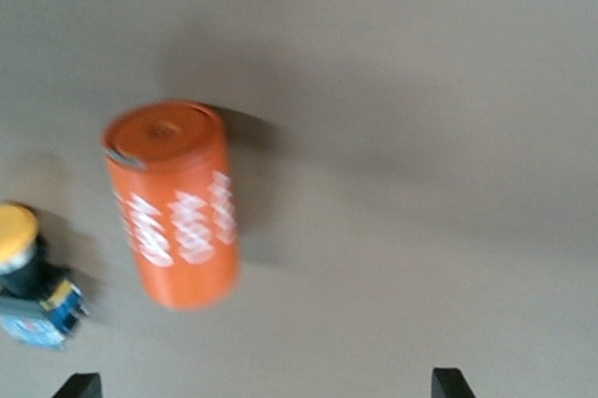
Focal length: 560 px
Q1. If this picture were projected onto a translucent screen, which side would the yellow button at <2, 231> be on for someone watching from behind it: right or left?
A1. Right.

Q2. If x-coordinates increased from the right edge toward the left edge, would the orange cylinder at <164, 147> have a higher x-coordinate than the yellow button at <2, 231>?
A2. No.

